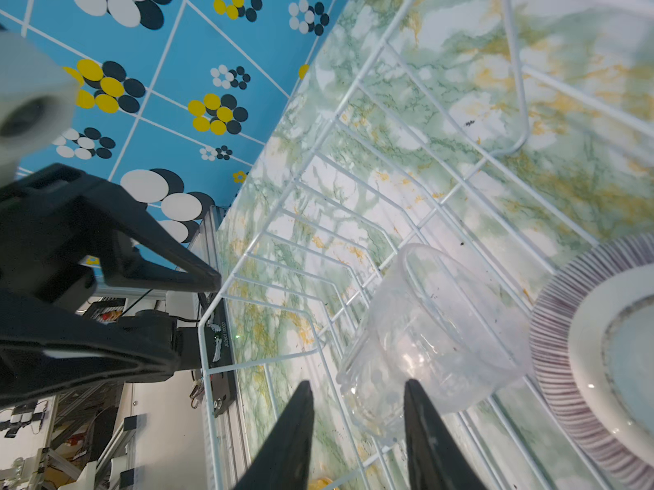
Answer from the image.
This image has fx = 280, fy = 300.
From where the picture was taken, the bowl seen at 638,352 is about 8.2 cm away.
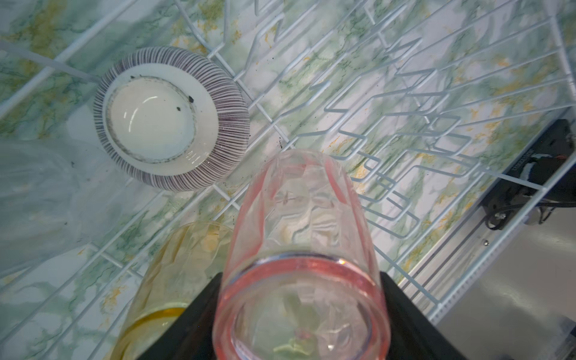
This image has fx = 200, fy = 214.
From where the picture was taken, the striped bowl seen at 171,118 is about 12.5 cm away.
